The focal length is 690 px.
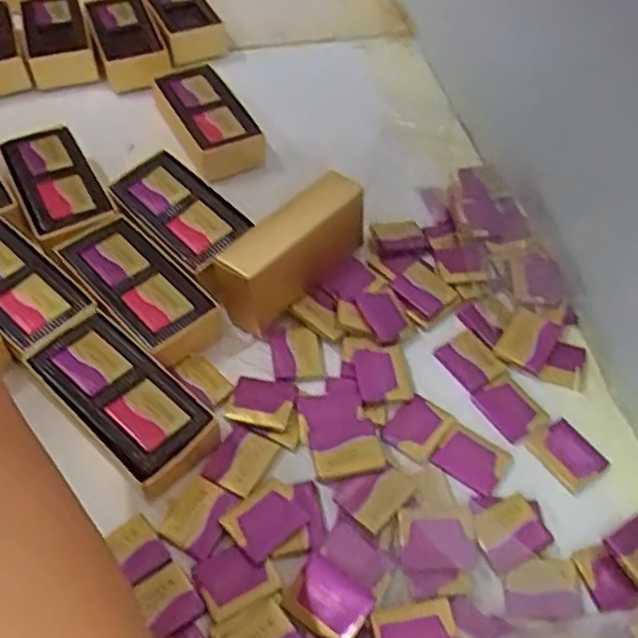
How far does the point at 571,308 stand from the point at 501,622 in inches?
8.48

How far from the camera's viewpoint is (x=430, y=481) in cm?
40.3

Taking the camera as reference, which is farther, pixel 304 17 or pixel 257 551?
pixel 304 17

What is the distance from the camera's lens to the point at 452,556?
1.194 feet

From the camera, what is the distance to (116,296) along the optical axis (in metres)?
0.448

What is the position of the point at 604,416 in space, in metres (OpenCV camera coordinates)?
(0.178, 0.061, 0.432)

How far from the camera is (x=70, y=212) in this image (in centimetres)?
49.1

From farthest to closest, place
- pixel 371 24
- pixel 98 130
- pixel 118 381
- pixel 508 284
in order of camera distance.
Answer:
pixel 371 24 > pixel 98 130 > pixel 508 284 > pixel 118 381

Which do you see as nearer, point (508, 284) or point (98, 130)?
point (508, 284)

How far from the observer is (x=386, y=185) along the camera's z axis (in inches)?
22.90

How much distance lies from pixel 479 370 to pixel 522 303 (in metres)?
0.061

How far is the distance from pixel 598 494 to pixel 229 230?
287mm

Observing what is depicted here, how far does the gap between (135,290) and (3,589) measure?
27.8 centimetres

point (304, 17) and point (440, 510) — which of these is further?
point (304, 17)

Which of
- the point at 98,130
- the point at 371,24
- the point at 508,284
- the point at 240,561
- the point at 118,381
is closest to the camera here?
the point at 240,561

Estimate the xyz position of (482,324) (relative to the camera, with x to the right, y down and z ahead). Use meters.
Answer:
(0.112, 0.004, 0.474)

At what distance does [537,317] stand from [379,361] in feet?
0.369

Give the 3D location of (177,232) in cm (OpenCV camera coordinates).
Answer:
(-9.9, -6.0, 48.1)

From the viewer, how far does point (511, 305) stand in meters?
0.476

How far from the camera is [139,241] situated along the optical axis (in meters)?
0.476

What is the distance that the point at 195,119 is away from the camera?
56.2 cm

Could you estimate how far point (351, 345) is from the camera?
1.489 feet

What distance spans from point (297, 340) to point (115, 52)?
0.349 meters
